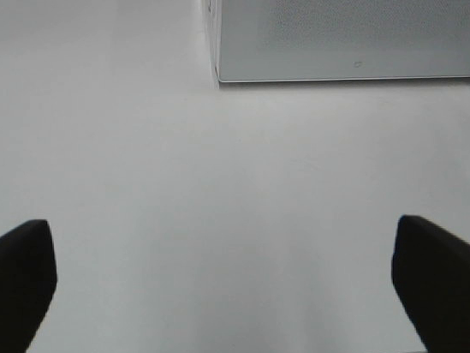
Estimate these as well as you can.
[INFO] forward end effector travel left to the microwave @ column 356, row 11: 38 centimetres
